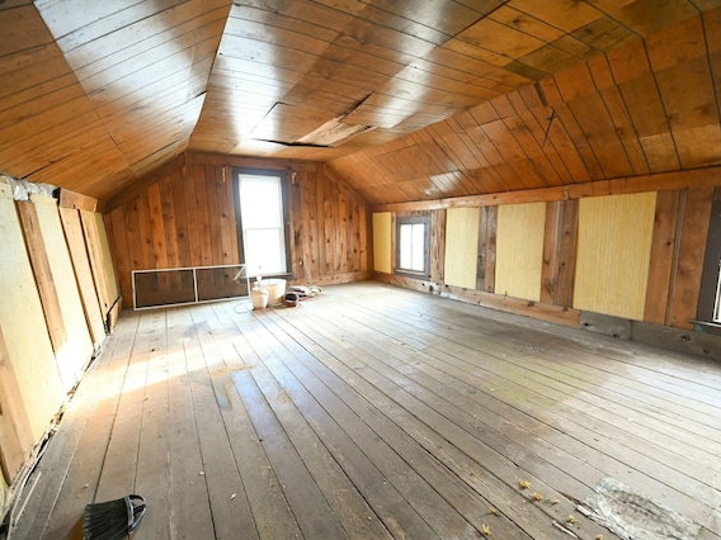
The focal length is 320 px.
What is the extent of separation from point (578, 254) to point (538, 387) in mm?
1871

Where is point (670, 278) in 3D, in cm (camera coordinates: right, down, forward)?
(268, 7, 281)

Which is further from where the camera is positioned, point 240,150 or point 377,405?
point 240,150

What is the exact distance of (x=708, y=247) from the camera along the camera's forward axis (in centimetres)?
260

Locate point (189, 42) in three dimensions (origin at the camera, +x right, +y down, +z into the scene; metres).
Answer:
(-0.77, -1.03, 1.44)

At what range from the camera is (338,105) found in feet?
8.86

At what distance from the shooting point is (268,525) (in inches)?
48.7

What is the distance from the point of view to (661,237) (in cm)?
284

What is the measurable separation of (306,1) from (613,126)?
249cm

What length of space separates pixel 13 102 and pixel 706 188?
428 centimetres

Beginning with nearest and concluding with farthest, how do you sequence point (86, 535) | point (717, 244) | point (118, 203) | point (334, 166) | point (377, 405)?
point (86, 535), point (377, 405), point (717, 244), point (118, 203), point (334, 166)

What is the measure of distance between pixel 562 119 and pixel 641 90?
0.56 meters

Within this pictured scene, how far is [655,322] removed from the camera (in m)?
2.92

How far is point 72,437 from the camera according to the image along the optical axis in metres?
1.77

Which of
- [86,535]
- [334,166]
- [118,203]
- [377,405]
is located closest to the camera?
[86,535]

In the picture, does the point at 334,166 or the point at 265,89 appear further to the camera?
the point at 334,166

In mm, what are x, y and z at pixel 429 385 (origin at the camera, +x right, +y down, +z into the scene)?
(487, 821, 2278)

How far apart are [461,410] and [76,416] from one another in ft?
7.81

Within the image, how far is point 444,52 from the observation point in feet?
6.33

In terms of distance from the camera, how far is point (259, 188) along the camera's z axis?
534cm

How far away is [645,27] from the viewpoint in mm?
1751

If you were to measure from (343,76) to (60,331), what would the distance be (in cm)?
263
